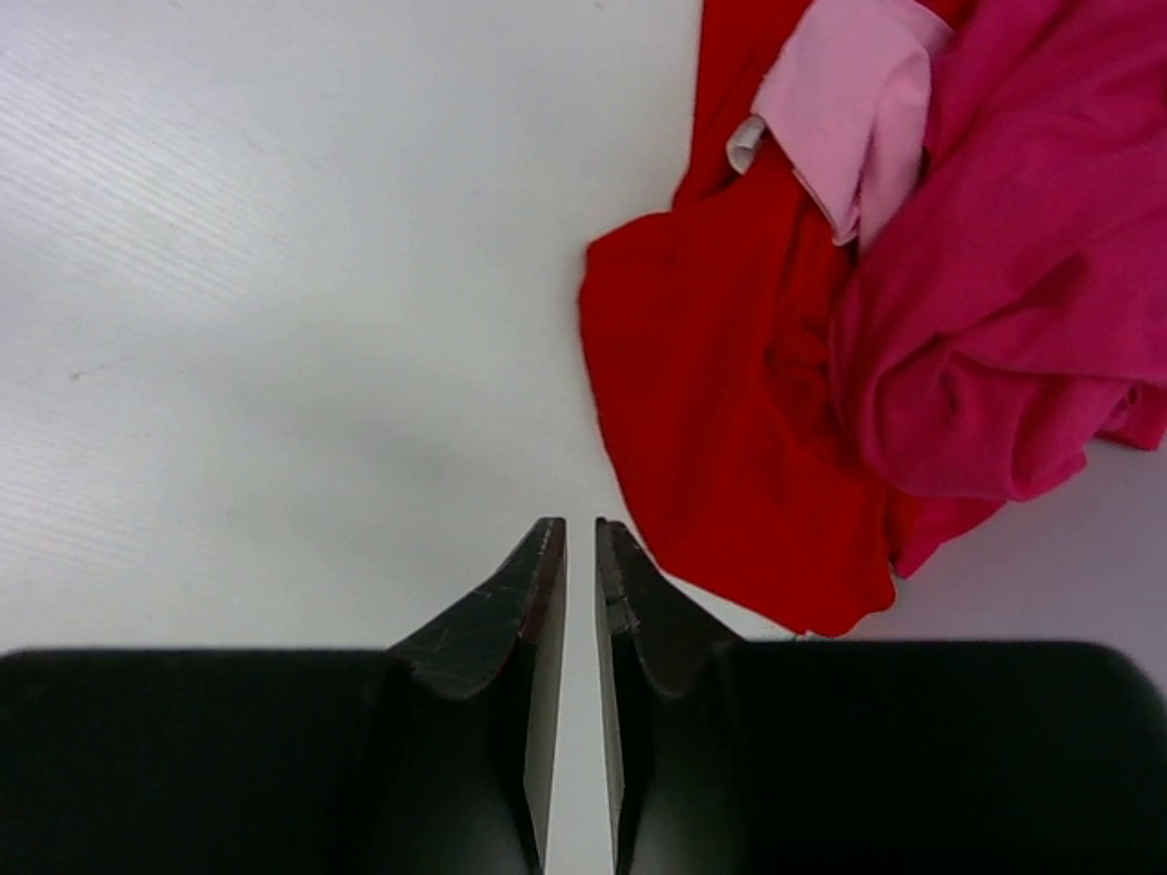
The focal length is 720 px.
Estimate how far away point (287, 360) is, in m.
0.293
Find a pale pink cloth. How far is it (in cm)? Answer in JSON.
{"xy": [841, 101], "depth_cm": 29.0}
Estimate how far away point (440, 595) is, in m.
0.339
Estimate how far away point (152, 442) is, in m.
0.278
